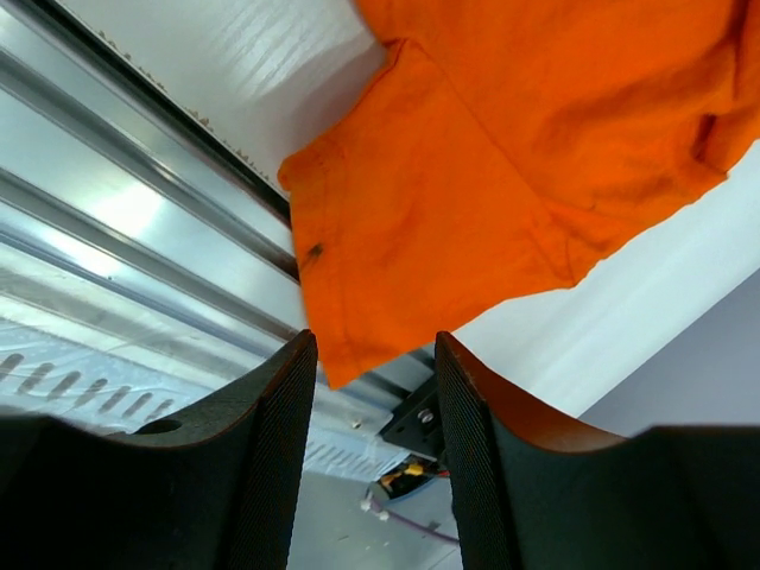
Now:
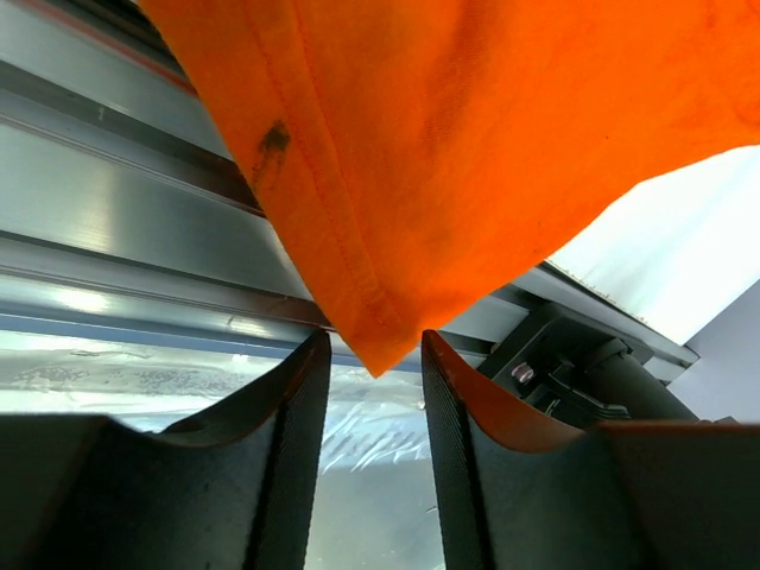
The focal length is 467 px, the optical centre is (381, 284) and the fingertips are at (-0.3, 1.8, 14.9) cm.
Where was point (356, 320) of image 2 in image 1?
[329, 350]
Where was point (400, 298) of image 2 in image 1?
[356, 341]
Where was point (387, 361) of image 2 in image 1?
[341, 380]
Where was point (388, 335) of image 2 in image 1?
[345, 363]
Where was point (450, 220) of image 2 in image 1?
[391, 302]
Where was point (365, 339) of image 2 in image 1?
[331, 362]
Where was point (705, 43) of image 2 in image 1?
[534, 233]
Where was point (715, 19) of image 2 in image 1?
[537, 223]
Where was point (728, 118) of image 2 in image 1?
[549, 271]
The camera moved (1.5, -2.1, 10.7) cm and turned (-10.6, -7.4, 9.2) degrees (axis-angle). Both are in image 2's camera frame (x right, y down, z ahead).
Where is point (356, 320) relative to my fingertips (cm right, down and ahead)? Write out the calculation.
In image 1: (329, 350)
Lens distortion: small
Corrected for the turn = (329, 350) rotated by (10.6, 7.4, -9.2) degrees = (394, 266)
Parallax in y = 266 − 320 = -54 px
Pixels from centre = 266 − 284 = -18 px
Depth = (focal length × move down − pixels from centre × move ahead) ÷ parallax = (467 × (-2.1) − (-18) × 10.7) ÷ (-54) = (-980.7 − (-192.6)) ÷ (-54) = -788.1 ÷ (-54) = 14.6 cm
Right of the camera = (x − centre x) × depth ÷ focal length = (356 − 381) × 14.6 ÷ 467 = -0.8 cm
Down from the camera = (y − centre y) × depth ÷ focal length = (320 − 284) × 14.6 ÷ 467 = 1.1 cm
Offset = (right, down, depth) − fingertips = (-0.8, 1.1, 14.6) − (-0.3, 1.8, 14.9) = (-0.5, -0.7, -0.3) cm
Is that point where the fingertips would close? yes
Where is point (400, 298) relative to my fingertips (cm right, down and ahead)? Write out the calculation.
In image 1: (356, 341)
Lens distortion: small
Corrected for the turn = (356, 341) rotated by (10.6, 7.4, -9.2) degrees = (419, 253)
Parallax in y = 253 − 298 = -45 px
Pixels from centre = 253 − 284 = -31 px
Depth = (focal length × move down − pixels from centre × move ahead) ÷ parallax = (467 × (-2.1) − (-31) × 10.7) ÷ (-45) = (-980.7 − (-331.7)) ÷ (-45) = -649 ÷ (-45) = 14.4 cm
Right of the camera = (x − centre x) × depth ÷ focal length = (400 − 381) × 14.4 ÷ 467 = 0.6 cm
Down from the camera = (y − centre y) × depth ÷ focal length = (298 − 284) × 14.4 ÷ 467 = 0.4 cm
Offset = (right, down, depth) − fingertips = (0.6, 0.4, 14.4) − (-0.3, 1.8, 14.9) = (0.9, -1.4, -0.5) cm
Is that point where the fingertips would close? maybe
